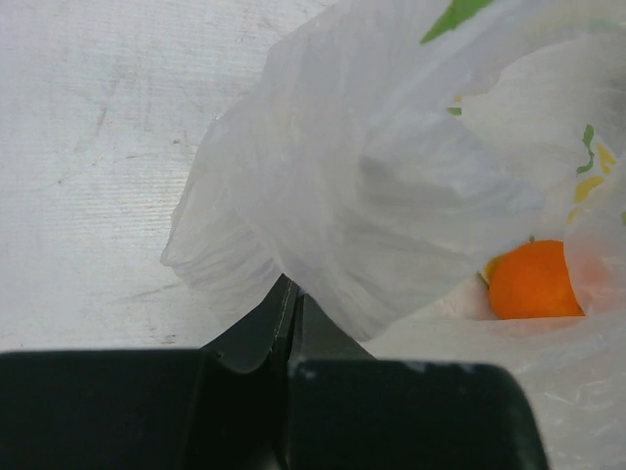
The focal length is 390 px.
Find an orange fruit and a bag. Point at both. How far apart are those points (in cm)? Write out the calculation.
Orange fruit: at (529, 279), depth ≈ 29.7 cm
Bag: at (344, 176), depth ≈ 26.8 cm
Difference across the image ≈ 16.5 cm
Depth difference = 29.7 - 26.8 = 2.9 cm
Total distance = √(difference across the image² + depth difference²) = √(16.5² + 2.9²) = 16.8 cm
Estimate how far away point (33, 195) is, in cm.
23.7
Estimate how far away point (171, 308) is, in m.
0.253
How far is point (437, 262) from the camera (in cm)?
30.0
